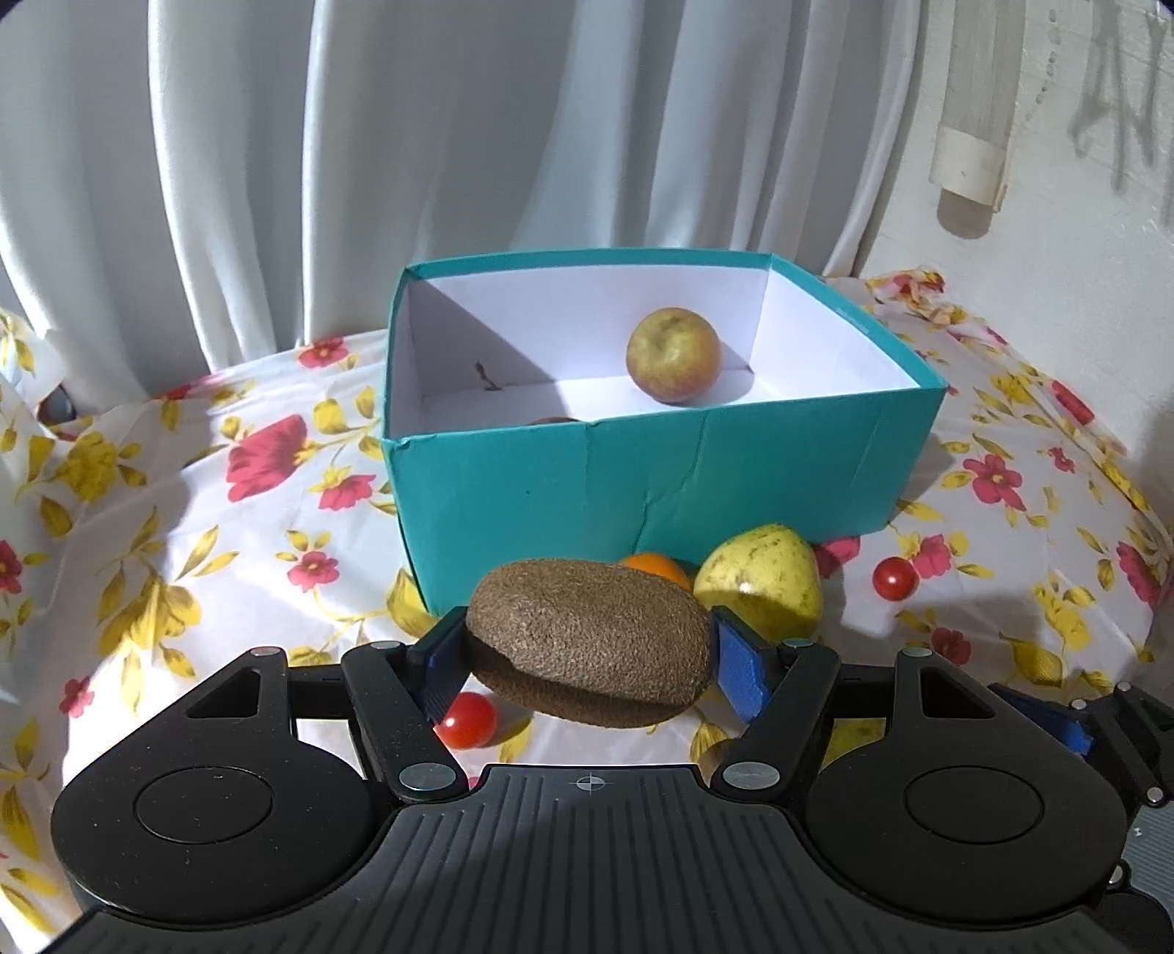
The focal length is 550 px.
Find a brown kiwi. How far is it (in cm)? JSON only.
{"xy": [591, 643], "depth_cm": 12.1}
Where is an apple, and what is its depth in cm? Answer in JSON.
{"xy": [673, 357], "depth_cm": 37.1}
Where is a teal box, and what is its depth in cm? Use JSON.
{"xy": [661, 478], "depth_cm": 23.1}
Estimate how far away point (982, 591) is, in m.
0.28
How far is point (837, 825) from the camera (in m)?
0.05
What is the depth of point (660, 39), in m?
0.39
